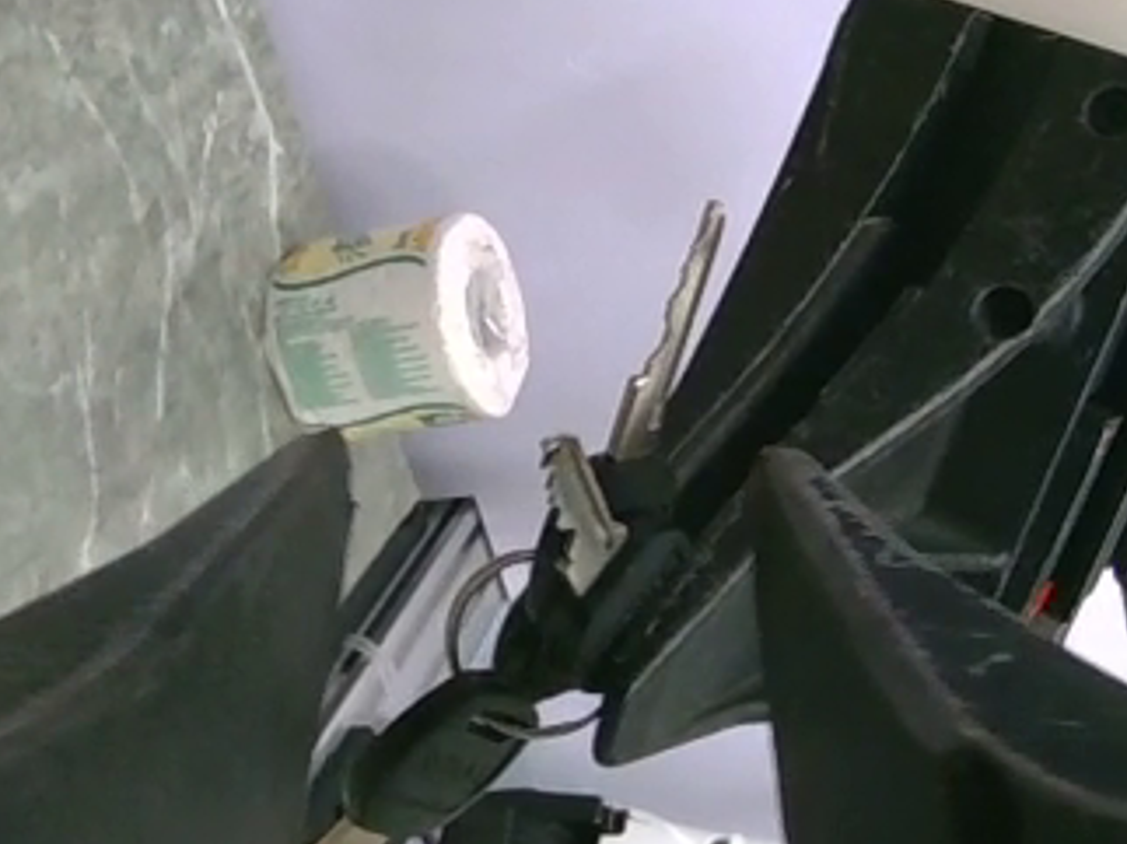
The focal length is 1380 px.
To set a block down between the thin key at (575, 492) and the paper roll in the image, which side of the paper roll should it go on, left or right?
Right

Relative to the paper roll, does the thin key at (575, 492) belong to the foreground or the background of the shot?
The foreground

Viewing this photo upside down, on which side of the paper roll does the thin key at (575, 492) appear: right or left?
Left

Suppose the gripper picks items starting from the bottom of the frame and working up. Which of the thin key at (575, 492) or the paper roll does it pick second?
The paper roll

